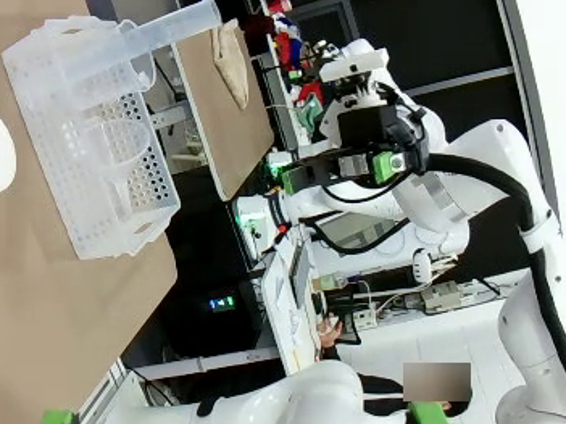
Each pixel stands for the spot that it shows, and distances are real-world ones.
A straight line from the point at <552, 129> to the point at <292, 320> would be 10.7 ft long.
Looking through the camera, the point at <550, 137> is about 14.4 ft away.
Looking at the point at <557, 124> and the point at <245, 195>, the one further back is the point at <557, 124>.
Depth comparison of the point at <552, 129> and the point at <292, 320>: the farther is the point at <552, 129>.
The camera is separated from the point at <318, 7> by 14.8 ft.
